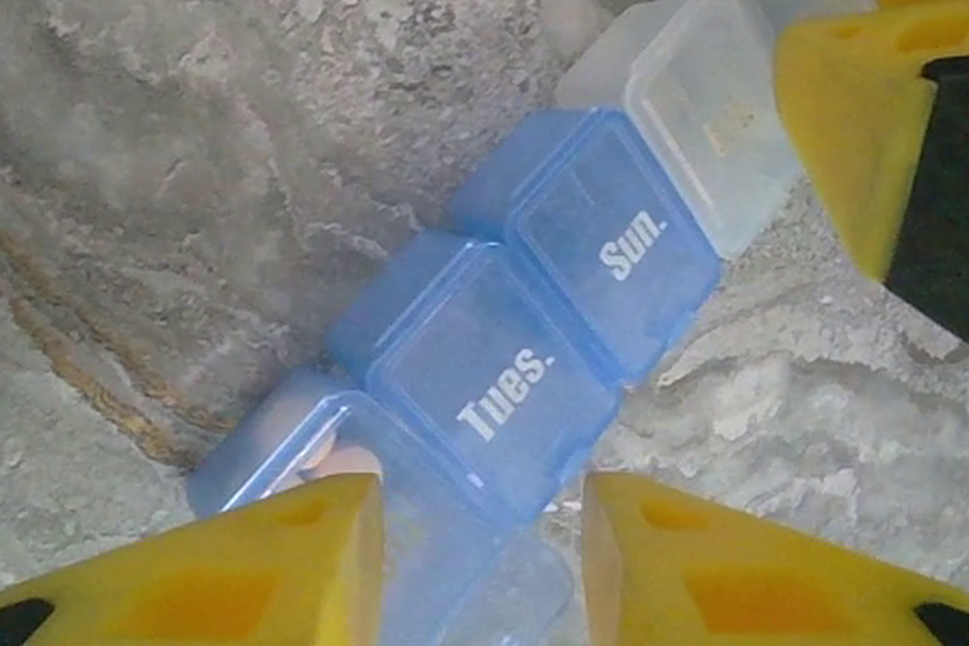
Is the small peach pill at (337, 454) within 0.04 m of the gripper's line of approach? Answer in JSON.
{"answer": true}
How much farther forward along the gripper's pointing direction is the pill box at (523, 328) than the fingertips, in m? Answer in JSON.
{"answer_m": 0.036}
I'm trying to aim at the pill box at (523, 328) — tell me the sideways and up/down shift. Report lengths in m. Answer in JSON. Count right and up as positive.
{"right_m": 0.006, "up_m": 0.001}
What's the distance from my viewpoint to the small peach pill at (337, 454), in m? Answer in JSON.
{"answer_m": 0.110}
